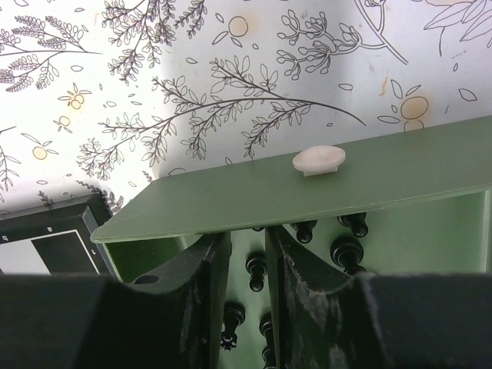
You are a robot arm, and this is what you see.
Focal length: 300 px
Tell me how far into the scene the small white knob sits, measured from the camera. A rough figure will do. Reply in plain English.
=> The depth of the small white knob is 5 inches.
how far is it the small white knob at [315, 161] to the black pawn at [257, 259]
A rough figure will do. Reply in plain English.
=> The vector from the small white knob at [315, 161] to the black pawn at [257, 259] has a length of 3 inches.
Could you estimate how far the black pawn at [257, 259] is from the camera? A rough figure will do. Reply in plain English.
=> By my estimate, the black pawn at [257, 259] is 7 inches from the camera.
